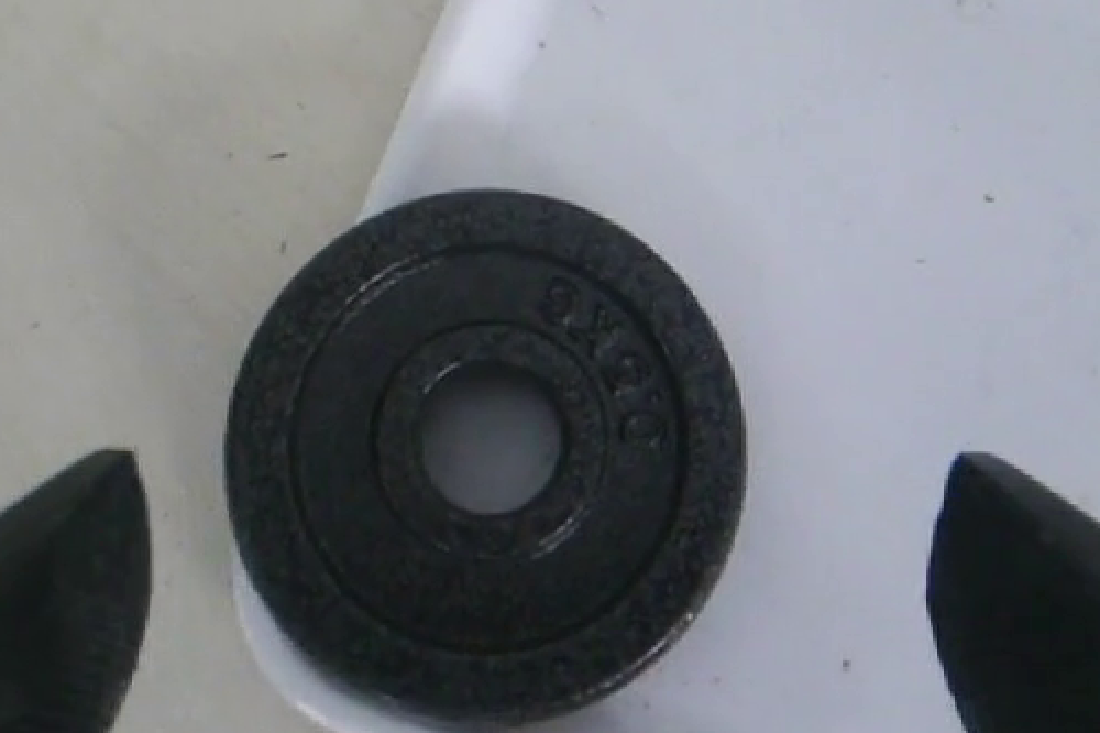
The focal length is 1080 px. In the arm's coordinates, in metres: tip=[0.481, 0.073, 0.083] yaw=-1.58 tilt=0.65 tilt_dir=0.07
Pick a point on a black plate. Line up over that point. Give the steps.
Black plate: at (326, 483)
Going straight down, the gripper lands at: (563, 538)
Error right in the picture ~ -0.041 m
Error up in the picture ~ 0.009 m
Picture right, in the arm's axes = (cos(yaw), sin(yaw)) = (cos(-1.58), sin(-1.58)) = (-0.009, -1.000)
Picture up, in the arm's axes = (-sin(yaw), cos(yaw)) = (1.000, -0.009)
Move = error right * picture right + error up * picture up = -0.041 * (-0.009, -1.000) + 0.009 * (1.000, -0.009) = (0.009, 0.041) m
Target = tip + move = (0.481, 0.073) + (0.009, 0.041) = (0.490, 0.114) m
Distance to move = sqrt(0.009**2 + 0.041**2) = 0.042 m
Already lined up (within 0.02 m)? 0.042 >= 0.02, so no
